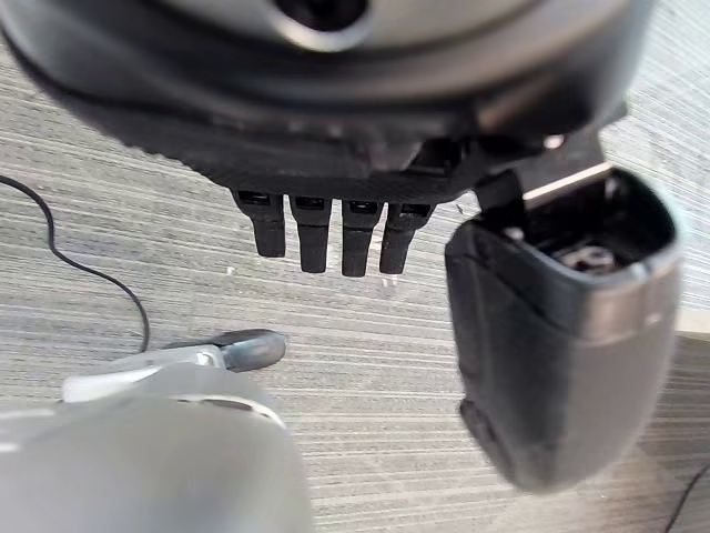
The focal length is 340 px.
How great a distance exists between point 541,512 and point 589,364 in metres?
1.04

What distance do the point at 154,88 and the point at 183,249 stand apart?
0.61 meters

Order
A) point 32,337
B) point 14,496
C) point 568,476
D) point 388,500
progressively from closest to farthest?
point 568,476, point 14,496, point 32,337, point 388,500

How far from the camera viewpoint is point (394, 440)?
70.6 centimetres

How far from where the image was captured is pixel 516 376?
7.9 centimetres

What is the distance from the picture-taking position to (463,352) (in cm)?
9.4

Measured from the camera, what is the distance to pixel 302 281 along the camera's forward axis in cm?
64.9

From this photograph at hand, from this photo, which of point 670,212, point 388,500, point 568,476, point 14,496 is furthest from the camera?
point 388,500

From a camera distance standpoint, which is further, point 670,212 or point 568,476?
point 568,476

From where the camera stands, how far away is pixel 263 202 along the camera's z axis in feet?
0.39

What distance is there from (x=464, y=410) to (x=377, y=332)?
23.59 inches

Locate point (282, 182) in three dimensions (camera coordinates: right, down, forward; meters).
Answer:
(-0.021, -0.024, 0.083)

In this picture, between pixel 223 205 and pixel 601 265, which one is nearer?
pixel 601 265

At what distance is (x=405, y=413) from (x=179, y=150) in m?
0.73

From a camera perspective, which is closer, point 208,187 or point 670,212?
point 670,212

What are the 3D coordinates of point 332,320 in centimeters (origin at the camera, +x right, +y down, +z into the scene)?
(-7.2, 8.3, 66.5)

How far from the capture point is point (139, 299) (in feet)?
1.86

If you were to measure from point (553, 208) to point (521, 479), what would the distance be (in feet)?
0.25

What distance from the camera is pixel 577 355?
6.6cm

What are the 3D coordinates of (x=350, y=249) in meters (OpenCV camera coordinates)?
(-0.009, -0.014, 0.157)

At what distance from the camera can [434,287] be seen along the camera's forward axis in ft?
2.45

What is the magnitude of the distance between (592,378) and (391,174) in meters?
0.06

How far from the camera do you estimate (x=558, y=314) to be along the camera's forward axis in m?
0.06
